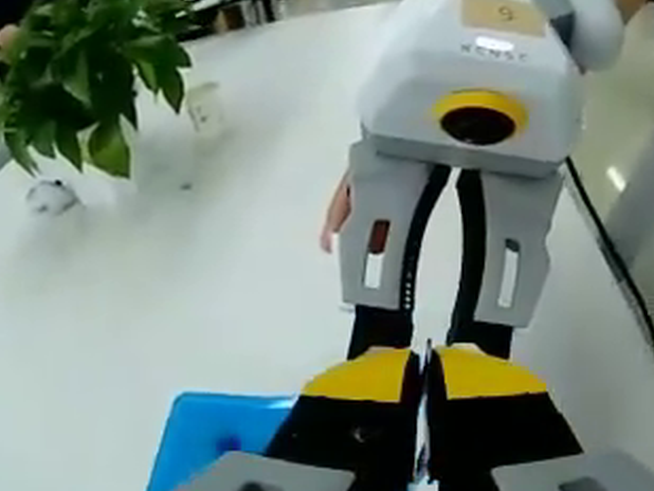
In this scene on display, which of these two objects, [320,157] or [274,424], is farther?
[320,157]

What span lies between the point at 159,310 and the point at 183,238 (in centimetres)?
11.7

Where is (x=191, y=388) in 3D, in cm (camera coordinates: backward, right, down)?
(-34.5, -11.4, 12.0)

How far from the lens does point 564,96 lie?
0.357 feet

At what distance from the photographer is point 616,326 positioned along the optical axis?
28.2cm

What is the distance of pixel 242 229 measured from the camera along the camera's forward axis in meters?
0.504

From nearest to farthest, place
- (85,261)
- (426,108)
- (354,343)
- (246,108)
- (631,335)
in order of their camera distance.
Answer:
(426,108)
(354,343)
(631,335)
(85,261)
(246,108)

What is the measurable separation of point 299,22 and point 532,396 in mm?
1613

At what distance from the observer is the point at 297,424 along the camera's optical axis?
8.5cm

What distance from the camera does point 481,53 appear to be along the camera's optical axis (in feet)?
0.352

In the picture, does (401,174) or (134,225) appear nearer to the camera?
(401,174)

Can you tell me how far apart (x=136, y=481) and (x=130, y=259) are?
0.947 ft

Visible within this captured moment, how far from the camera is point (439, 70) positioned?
11.3 cm

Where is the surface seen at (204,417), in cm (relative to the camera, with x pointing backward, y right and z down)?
(-27.6, -8.5, 11.7)

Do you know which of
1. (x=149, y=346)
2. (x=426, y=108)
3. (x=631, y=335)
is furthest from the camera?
(x=149, y=346)

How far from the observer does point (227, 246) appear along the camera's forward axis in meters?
0.486

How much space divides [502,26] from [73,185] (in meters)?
0.697

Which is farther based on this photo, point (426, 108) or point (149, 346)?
point (149, 346)

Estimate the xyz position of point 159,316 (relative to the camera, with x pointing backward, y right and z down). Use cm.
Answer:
(-41.8, -16.6, 7.5)

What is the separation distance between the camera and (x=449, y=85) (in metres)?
0.115

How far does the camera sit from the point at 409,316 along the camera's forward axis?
0.164 meters

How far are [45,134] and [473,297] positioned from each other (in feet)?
1.691

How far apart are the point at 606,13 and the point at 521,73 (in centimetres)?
4.9
